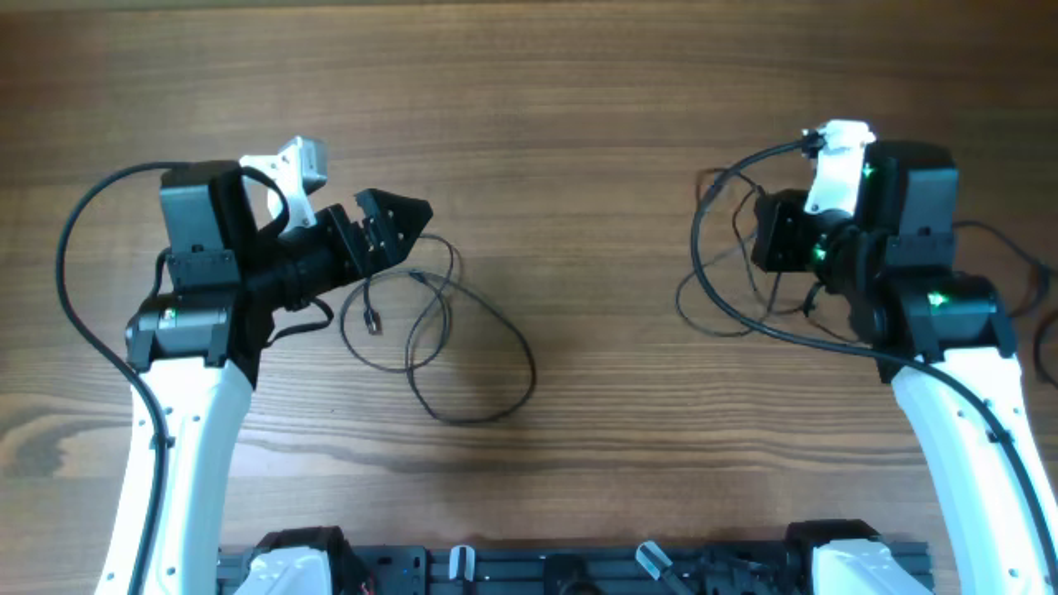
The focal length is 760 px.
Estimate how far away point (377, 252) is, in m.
0.635
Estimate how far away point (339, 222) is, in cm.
62.2
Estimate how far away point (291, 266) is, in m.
0.610
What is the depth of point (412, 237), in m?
0.660
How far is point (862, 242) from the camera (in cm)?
58.2
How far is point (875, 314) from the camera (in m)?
0.504
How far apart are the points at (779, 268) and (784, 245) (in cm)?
2.1
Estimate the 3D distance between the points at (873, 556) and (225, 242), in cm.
58.3
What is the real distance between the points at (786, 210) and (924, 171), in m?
0.137
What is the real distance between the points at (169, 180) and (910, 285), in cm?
51.8
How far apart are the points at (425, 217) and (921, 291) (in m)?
0.404
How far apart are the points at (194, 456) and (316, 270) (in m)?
0.210
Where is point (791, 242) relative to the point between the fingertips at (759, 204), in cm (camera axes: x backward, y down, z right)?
9.2, 4.4, -0.1
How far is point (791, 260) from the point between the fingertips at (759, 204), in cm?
10.3
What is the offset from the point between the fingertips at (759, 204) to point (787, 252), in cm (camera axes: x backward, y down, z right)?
8.9, 5.2, -0.3
